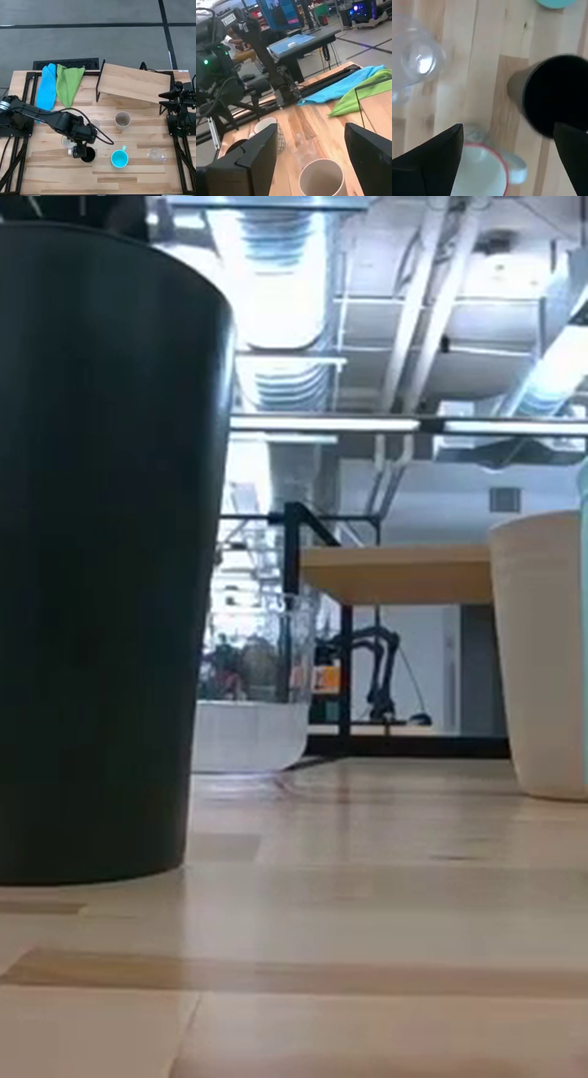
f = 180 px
[request] To line the hand up with the white mug located at 478,171, how far left or right, and how far up or down?
A. right 2.4cm; up 7.7cm B. left 2.4cm; up 7.7cm C. right 2.4cm; down 7.7cm D. left 2.4cm; down 7.7cm
[reply] D.
[request] Compute the distance along the gripper's forward axis from the finger tips to the white mug located at 478,171.
A. 4.9cm B. 1.1cm C. 2.4cm D. 0.6cm
[reply] A.
